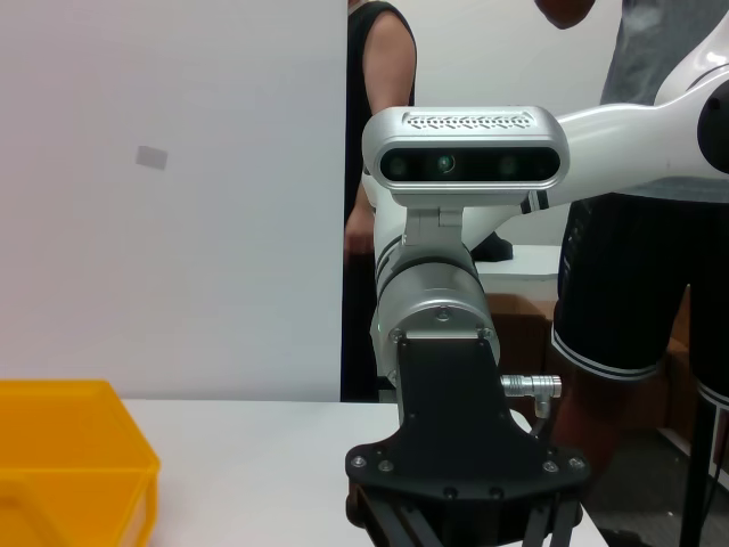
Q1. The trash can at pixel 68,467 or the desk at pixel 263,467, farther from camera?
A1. The desk.

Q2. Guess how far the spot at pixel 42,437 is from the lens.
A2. Around 46.4cm.

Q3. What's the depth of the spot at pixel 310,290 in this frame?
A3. Around 77.2cm.

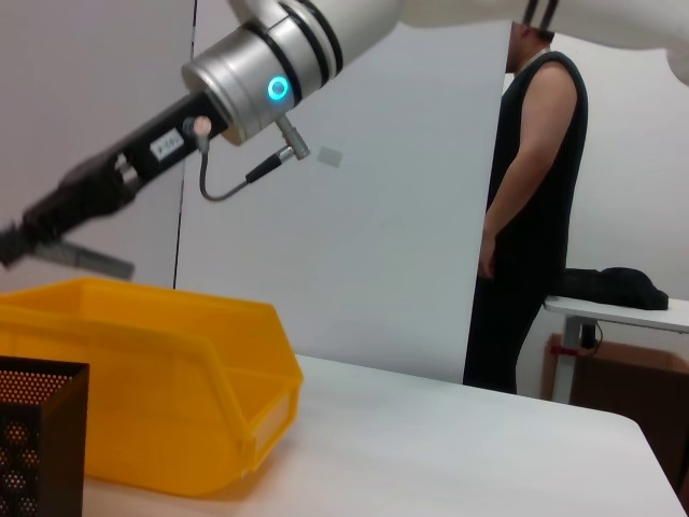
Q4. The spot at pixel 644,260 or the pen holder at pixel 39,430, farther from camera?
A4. The spot at pixel 644,260.

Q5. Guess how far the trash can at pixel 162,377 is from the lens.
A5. Around 44.8cm.

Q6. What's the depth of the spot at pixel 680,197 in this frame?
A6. Around 252.6cm.

